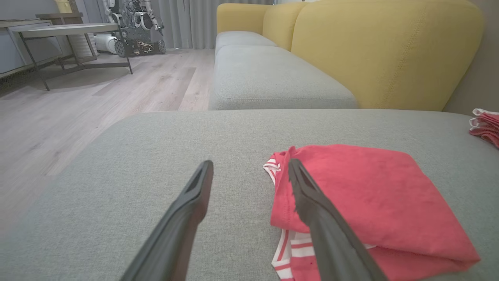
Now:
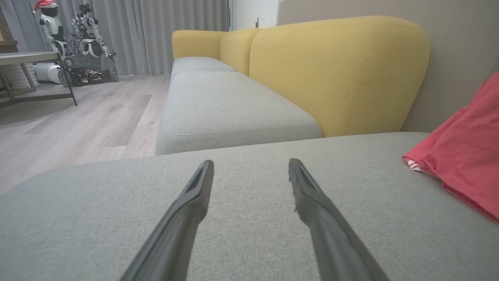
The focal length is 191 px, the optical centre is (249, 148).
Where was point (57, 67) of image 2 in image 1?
[114, 38]
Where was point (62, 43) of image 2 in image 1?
[118, 16]
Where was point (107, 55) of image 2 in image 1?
[157, 28]
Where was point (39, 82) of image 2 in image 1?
[98, 51]
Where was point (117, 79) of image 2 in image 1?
[164, 51]
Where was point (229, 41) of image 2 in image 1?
[273, 15]
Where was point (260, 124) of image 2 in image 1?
[300, 94]
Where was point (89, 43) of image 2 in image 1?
[141, 15]
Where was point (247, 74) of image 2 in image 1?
[289, 49]
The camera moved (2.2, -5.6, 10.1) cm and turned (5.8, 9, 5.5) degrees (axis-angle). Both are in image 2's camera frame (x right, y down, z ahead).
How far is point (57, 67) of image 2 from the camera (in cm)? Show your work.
Match in image 1: (114, 38)
Lens distortion: too large to triangulate
Depth ≈ 228.5 cm
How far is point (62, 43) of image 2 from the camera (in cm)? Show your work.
Match in image 1: (118, 16)
Lens distortion: too large to triangulate
Depth ≈ 245.2 cm
